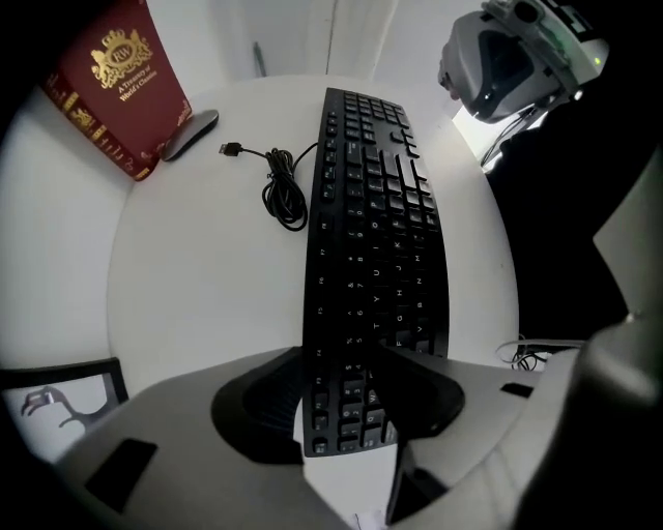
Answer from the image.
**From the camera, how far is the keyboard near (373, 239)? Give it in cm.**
around 12.0 cm

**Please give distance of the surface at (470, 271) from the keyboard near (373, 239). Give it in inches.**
around 5.4 in

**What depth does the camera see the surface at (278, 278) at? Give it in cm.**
around 12.6 cm

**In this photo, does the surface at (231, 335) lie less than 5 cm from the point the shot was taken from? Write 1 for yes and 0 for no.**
0

